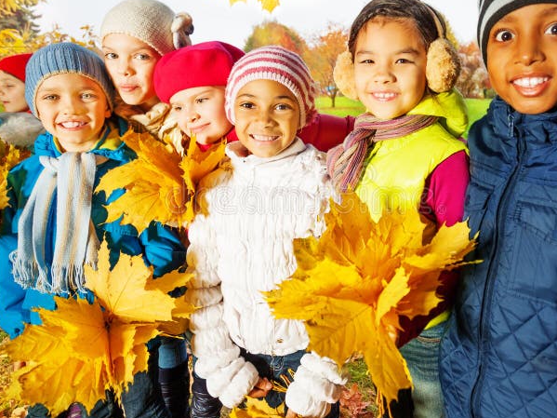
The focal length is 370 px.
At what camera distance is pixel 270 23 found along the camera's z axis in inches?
317

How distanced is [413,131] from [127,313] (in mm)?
1229

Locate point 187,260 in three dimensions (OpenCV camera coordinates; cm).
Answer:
(-38, 21, 161)

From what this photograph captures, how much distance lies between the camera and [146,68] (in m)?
2.06

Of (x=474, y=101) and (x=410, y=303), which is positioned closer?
(x=410, y=303)

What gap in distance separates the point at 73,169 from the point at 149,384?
1.11 metres

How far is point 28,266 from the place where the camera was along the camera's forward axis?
5.86 ft

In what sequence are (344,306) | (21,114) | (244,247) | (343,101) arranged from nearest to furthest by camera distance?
(344,306) < (244,247) < (21,114) < (343,101)

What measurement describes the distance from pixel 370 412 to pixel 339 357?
2271 millimetres

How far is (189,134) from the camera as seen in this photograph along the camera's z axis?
194 centimetres

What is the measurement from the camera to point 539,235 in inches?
42.9

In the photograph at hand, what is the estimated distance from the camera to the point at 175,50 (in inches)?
81.5

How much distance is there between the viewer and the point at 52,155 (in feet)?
6.15

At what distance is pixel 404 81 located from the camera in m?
1.34

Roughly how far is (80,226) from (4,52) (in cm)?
413

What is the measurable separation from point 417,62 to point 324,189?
0.60 metres

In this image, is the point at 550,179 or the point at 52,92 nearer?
the point at 550,179

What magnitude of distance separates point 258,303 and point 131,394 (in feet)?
2.98

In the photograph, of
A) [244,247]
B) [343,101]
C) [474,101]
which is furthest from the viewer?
[343,101]

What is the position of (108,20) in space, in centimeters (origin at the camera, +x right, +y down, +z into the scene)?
(-93, -104, 206)

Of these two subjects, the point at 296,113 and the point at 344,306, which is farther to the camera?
the point at 296,113

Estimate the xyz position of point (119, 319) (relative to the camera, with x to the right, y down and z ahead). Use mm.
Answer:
(-573, 398, 1425)

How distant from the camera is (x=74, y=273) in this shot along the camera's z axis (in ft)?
5.88
